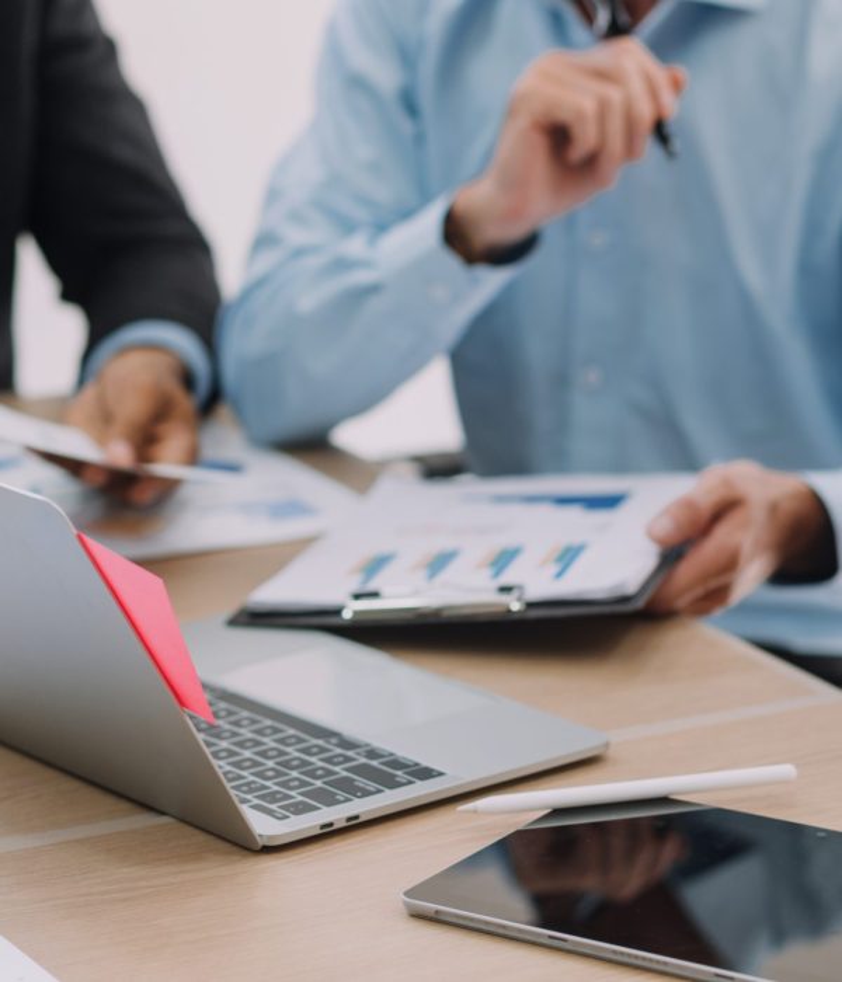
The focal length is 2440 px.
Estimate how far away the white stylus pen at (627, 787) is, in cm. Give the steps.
Edges: (459, 810), (798, 772)
Real size across the line of sight: about 16.6 cm
Apparent size = sqrt((798 - 459)^2 + (810 - 772)^2) = 341 px
Distance = focal length * real size / apparent size = 2440 * 16.6 / 341 = 118.8 cm
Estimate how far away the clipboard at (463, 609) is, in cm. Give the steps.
Edges: (228, 620), (675, 561)
Real size across the line of sight: about 27.3 cm
Apparent size = sqrt((675 - 228)^2 + (620 - 561)^2) = 451 px
Distance = focal length * real size / apparent size = 2440 * 27.3 / 451 = 147.7 cm
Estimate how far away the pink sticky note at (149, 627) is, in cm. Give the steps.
Edges: (101, 544), (211, 723)
Real size across the line of sight: about 9.7 cm
Apparent size = sqrt((211 - 101)^2 + (723 - 544)^2) = 210 px
Distance = focal length * real size / apparent size = 2440 * 9.7 / 210 = 112.7 cm
